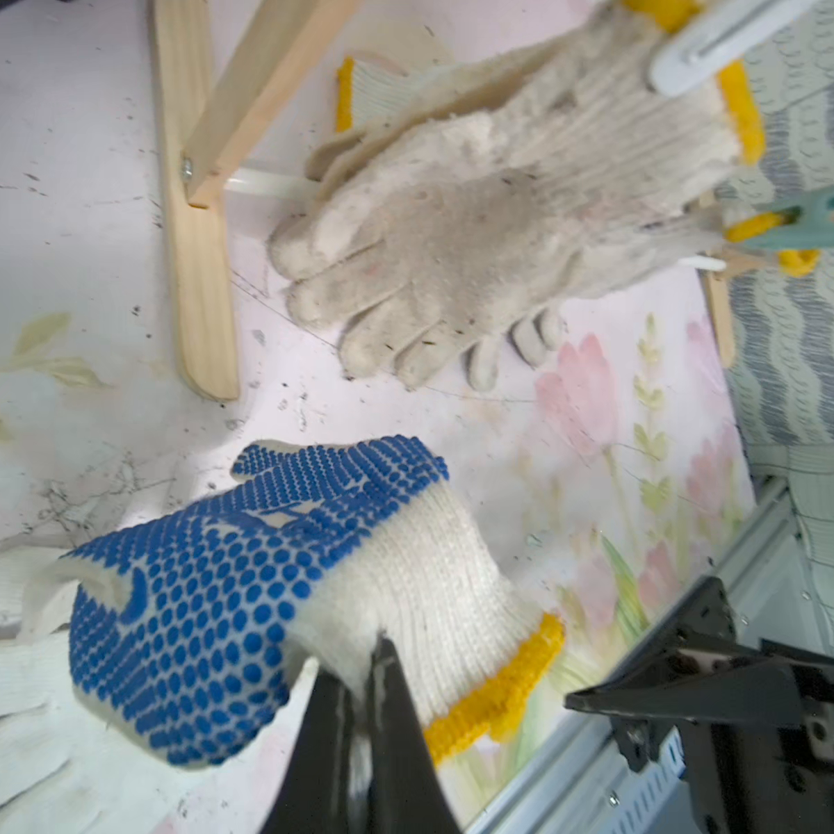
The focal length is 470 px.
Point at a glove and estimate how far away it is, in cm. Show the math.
Position in the image: (516, 206)
Opposite edges: (300, 323), (722, 99)
Span in pixels = sqrt((722 - 300)^2 + (323 - 99)^2) = 478 px
Real span: about 21.1 cm
Distance = focal length * real span / span in pixels = 470 * 21.1 / 478 = 20.7 cm
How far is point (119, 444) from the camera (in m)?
0.24
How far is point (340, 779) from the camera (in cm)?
6.4
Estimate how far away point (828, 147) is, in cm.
47.5
